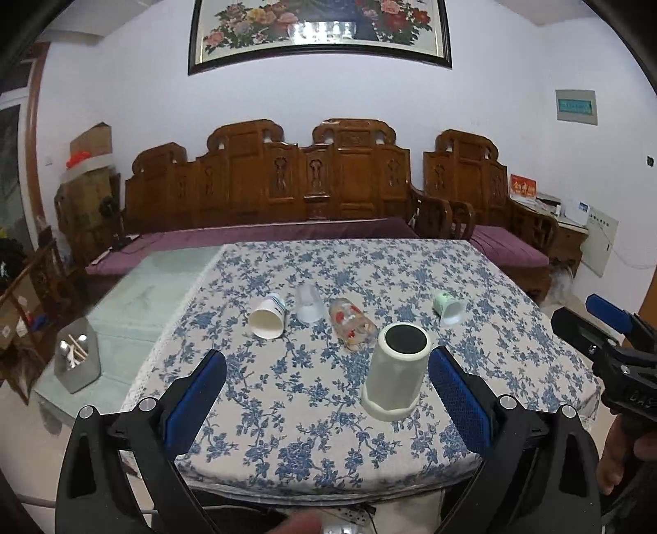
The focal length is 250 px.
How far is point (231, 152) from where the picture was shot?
4.634 ft

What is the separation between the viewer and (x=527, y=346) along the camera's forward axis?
42.1 centimetres

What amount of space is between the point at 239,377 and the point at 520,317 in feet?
2.182

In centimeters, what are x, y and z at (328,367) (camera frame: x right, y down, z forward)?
(0.0, 15.5, 42.6)

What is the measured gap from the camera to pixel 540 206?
4.437ft

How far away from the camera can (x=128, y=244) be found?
4.387ft

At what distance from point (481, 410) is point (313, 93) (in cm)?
173.4

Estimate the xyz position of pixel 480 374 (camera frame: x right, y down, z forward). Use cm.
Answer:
(28.2, 17.6, 38.2)

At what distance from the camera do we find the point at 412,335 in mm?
300

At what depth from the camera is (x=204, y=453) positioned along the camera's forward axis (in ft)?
0.876

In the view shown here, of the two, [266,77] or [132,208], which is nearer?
[266,77]

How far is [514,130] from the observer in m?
1.283

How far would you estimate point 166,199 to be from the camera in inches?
58.62

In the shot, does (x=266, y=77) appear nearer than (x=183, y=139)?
Yes

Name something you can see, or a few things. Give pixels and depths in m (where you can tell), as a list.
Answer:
- cream cup [396, 372]: 0.281 m
- table [370, 444]: 0.296 m
- white paper cup [269, 316]: 0.470 m
- patterned glass [352, 325]
- clear plastic cup [308, 303]
- small green-and-white cup [449, 308]: 0.497 m

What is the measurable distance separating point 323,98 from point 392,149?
0.552 metres

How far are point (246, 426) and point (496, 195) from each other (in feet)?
6.418

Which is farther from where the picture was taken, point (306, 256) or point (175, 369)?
point (306, 256)
